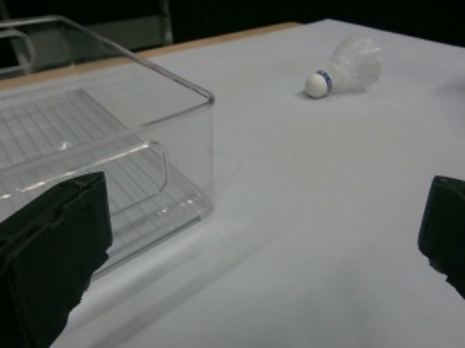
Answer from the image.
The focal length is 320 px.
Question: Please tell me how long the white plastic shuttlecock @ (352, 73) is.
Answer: About 7.3 centimetres.

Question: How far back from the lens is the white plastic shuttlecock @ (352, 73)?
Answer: About 34.1 centimetres.

